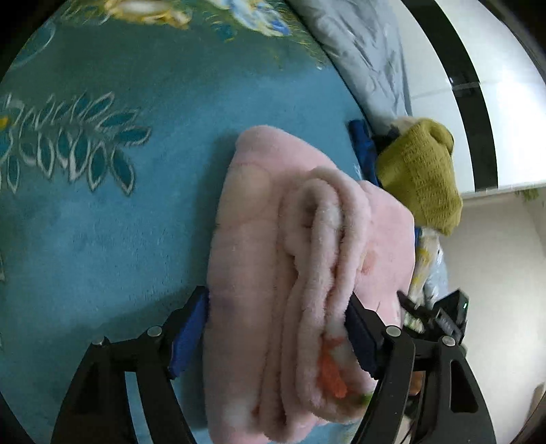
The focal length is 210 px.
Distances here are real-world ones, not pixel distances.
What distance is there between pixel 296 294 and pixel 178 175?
0.321 feet

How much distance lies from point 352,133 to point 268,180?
30.4cm

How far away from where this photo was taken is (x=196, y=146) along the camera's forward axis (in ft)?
0.423

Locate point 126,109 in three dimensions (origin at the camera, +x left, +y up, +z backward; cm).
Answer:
(9.2, 7.9, -9.2)

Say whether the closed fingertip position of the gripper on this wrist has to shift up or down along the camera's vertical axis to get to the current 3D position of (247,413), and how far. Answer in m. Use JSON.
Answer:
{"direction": "down", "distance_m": 0.065}

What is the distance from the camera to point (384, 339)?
0.221 feet

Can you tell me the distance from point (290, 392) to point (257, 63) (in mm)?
298

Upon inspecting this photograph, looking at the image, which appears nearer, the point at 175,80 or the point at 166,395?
the point at 166,395

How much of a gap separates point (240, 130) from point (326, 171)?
91 millimetres

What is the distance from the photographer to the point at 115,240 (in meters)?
0.088

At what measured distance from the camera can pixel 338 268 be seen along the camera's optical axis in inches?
3.75

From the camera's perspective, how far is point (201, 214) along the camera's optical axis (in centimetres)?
12.7

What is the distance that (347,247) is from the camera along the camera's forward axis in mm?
95

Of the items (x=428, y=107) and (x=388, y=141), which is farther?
(x=428, y=107)

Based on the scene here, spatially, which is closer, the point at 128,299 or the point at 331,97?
the point at 128,299

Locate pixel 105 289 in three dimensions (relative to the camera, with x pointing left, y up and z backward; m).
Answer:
(0.085, -0.028, -0.080)

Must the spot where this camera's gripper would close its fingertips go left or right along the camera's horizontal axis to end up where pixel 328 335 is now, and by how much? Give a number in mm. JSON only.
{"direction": "right", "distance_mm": 27}

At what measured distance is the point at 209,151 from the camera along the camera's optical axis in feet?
0.445

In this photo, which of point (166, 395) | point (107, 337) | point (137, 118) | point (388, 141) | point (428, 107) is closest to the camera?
point (166, 395)

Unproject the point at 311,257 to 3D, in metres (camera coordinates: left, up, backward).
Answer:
(-0.019, -0.011, -0.097)

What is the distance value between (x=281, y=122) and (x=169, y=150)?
0.129 metres

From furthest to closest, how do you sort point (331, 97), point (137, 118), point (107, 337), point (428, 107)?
point (428, 107)
point (331, 97)
point (137, 118)
point (107, 337)

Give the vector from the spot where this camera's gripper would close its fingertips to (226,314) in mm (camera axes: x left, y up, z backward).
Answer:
(23, -7, 28)

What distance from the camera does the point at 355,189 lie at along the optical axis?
3.99 inches

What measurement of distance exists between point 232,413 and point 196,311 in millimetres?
64

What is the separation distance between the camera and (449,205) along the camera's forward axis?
1.089 ft

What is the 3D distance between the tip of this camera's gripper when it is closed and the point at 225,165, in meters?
0.092
